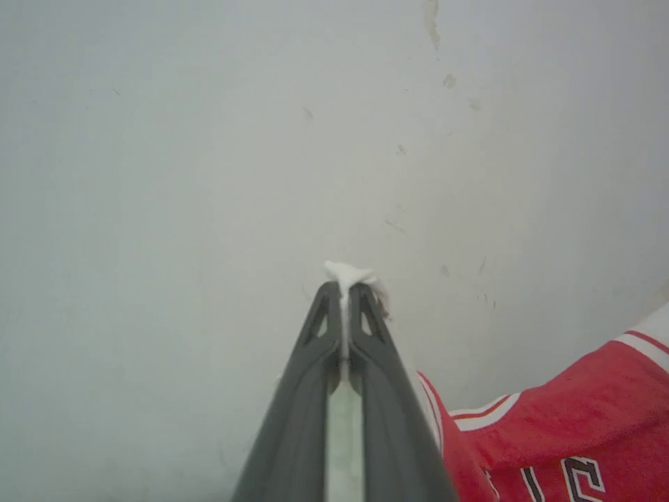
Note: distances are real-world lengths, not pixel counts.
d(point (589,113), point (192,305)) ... 0.589 meters
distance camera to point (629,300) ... 0.542 meters
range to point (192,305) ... 0.429 meters
